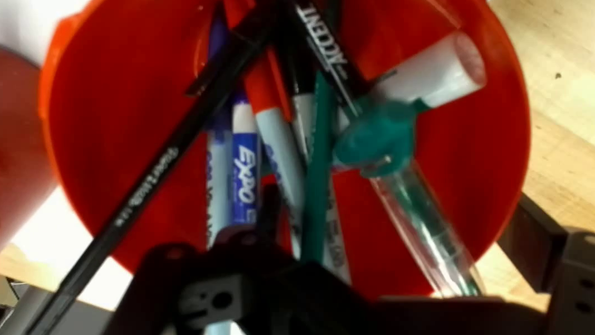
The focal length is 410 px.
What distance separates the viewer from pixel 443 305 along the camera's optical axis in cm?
9.3

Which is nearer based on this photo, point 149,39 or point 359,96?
point 359,96

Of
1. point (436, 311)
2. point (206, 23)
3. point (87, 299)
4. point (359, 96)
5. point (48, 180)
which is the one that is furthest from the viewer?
point (87, 299)

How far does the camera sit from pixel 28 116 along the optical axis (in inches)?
6.93

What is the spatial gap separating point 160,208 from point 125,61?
0.06 m

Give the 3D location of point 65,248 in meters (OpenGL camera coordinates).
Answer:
(-0.141, -0.049, -0.257)

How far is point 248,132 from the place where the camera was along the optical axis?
0.14 meters

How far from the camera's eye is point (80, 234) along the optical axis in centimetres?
25.0

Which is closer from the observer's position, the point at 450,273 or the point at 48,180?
the point at 450,273

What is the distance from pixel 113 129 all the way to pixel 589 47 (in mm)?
199

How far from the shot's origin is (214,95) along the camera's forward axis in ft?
0.44

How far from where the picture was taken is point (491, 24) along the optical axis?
100 millimetres

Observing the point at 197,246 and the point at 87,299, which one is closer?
the point at 197,246

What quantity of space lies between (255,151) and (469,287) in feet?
0.27

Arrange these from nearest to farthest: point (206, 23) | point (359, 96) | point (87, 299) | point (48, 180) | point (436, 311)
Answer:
point (436, 311), point (359, 96), point (206, 23), point (48, 180), point (87, 299)

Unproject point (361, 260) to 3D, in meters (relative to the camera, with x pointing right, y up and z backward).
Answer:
(0.026, -0.038, -0.167)

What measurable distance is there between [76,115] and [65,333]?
1.14 metres

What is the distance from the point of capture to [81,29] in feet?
0.37

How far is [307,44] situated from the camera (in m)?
0.13

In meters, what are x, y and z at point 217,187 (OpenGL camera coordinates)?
(-0.027, -0.007, -0.143)

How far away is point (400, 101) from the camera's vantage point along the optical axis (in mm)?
116

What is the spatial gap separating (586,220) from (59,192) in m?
0.30

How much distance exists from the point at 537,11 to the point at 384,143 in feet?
0.35
